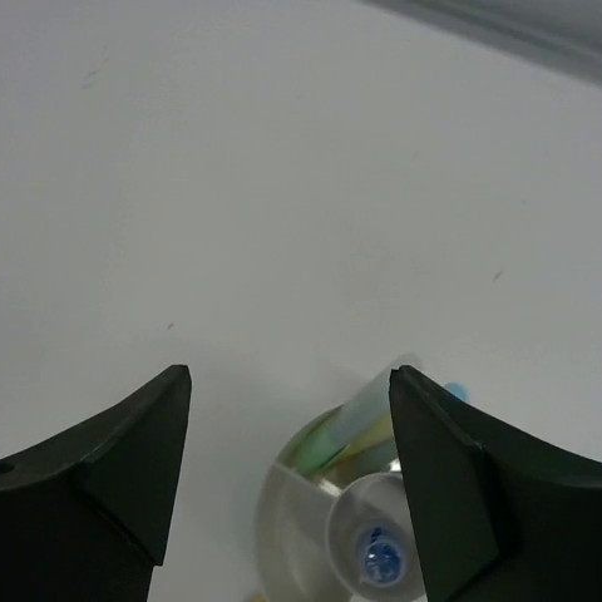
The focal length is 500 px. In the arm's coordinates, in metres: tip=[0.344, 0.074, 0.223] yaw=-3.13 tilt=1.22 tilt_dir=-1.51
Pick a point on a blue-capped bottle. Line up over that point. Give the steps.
Blue-capped bottle: at (378, 548)
Where the gripper would land: (332, 432)
Error right in the picture ≈ 0.022 m
Error up in the picture ≈ -0.059 m
Picture right, in the arm's axes = (cos(yaw), sin(yaw)) = (cos(-3.13), sin(-3.13)) = (-1.000, -0.012)
Picture up, in the arm's axes = (-sin(yaw), cos(yaw)) = (0.012, -1.000)
Move = error right * picture right + error up * picture up = 0.022 * (-1.000, -0.012) + (-0.059) * (0.012, -1.000) = (-0.023, 0.059) m
Goal = tip + move = (0.344, 0.074) + (-0.023, 0.059) = (0.321, 0.133) m
Length of the move = sqrt((-0.023)^2 + 0.059^2) = 0.063 m
Lined up before moving (within 0.02 m)? 0.063 >= 0.02, so no
